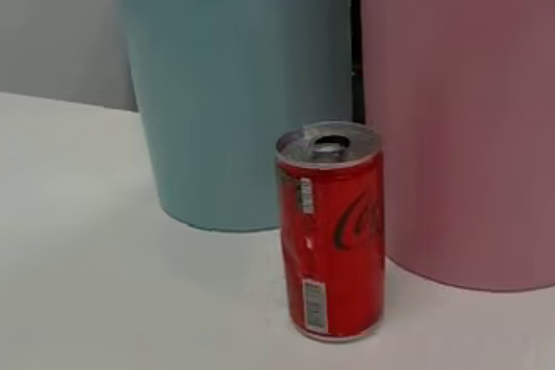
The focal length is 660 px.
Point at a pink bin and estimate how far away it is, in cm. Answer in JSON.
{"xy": [507, 36], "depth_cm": 30.1}
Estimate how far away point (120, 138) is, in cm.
62.7
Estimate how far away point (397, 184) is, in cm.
37.8
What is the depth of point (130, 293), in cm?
39.9
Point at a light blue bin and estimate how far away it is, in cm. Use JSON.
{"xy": [232, 14], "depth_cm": 37.8}
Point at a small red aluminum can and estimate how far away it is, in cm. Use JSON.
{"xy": [333, 234], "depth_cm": 31.1}
